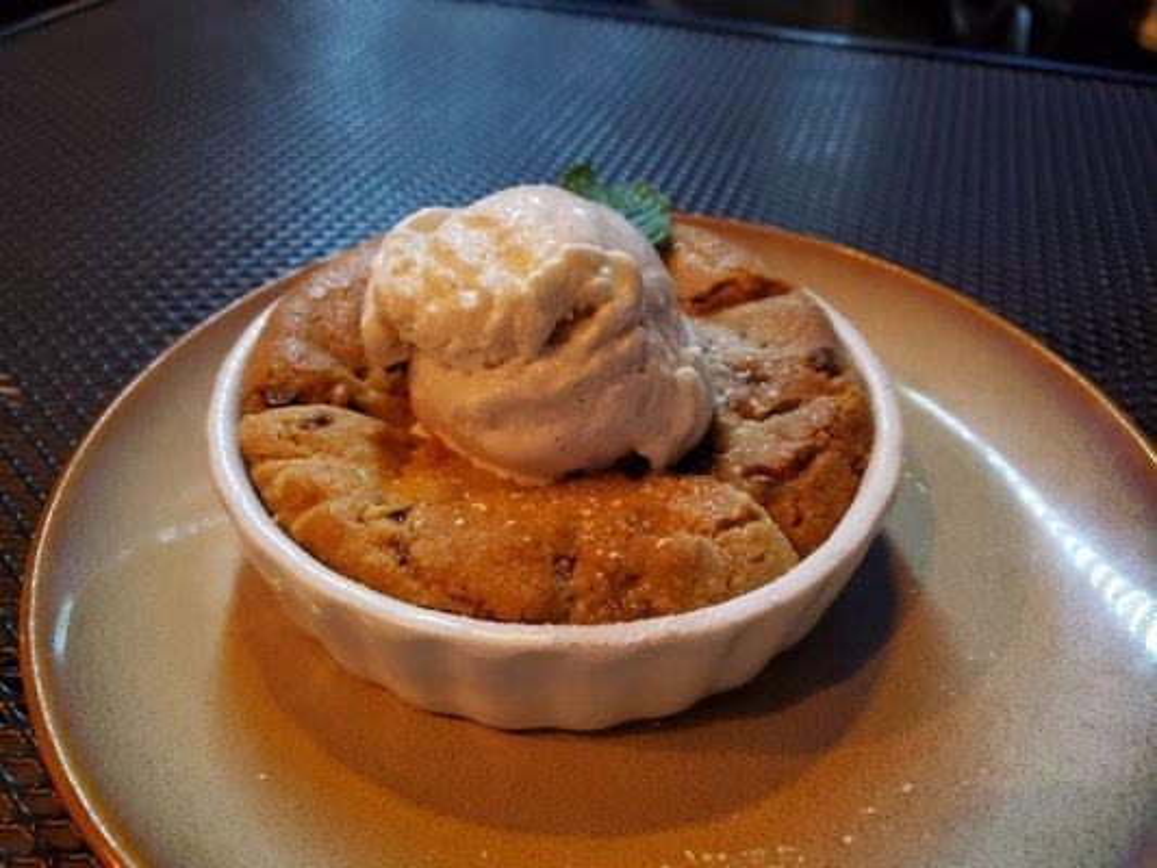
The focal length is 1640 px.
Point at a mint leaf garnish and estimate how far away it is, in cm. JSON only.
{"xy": [624, 200], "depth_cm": 37.1}
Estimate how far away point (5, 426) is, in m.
0.37
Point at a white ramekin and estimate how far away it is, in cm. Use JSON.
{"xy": [548, 654], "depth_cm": 28.2}
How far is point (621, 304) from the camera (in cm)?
29.8
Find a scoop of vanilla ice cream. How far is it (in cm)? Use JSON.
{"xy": [539, 335], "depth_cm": 29.5}
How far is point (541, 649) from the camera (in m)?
0.28
